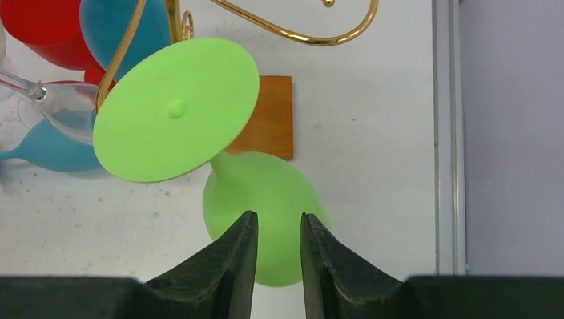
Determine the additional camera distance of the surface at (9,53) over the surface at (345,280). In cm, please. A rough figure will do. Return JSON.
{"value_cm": 42}
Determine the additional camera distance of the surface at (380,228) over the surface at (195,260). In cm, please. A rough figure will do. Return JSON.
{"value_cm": 42}
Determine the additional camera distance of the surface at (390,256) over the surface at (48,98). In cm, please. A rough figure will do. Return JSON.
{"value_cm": 24}
